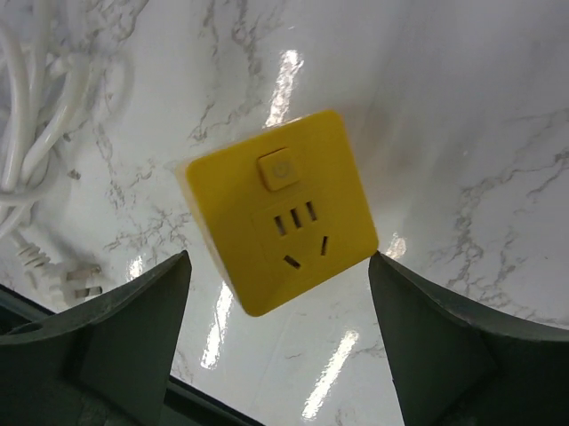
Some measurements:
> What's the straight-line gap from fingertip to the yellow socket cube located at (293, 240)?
2.9 cm
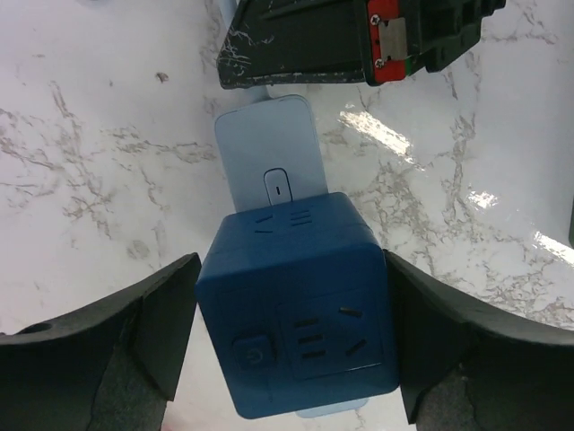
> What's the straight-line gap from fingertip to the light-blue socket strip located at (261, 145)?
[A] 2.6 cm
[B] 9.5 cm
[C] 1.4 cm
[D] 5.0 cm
[D] 5.0 cm
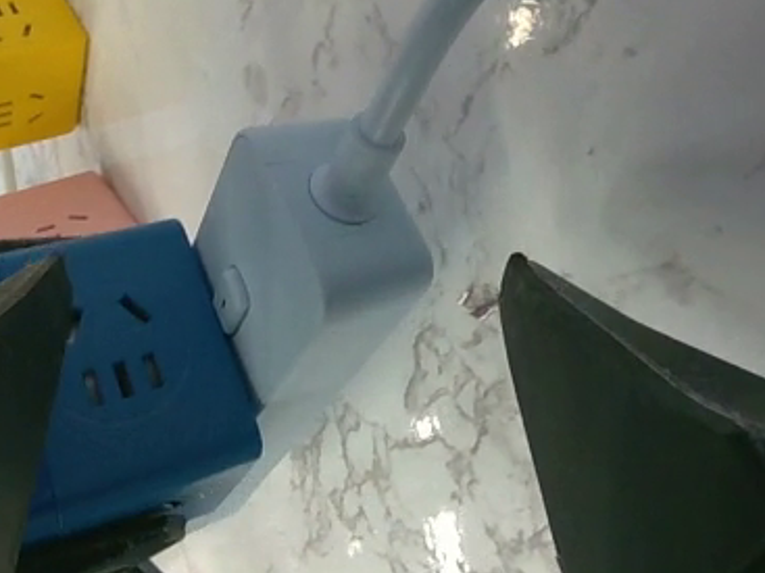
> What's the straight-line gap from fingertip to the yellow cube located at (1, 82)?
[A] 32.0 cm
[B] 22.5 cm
[B] 22.5 cm
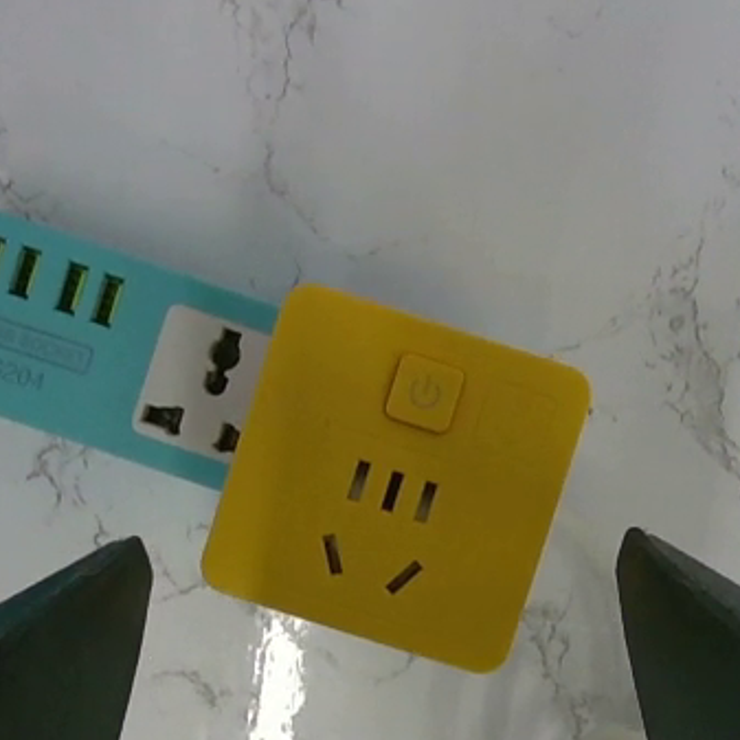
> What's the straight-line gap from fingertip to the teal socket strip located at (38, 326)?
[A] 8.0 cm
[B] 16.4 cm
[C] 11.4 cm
[C] 11.4 cm
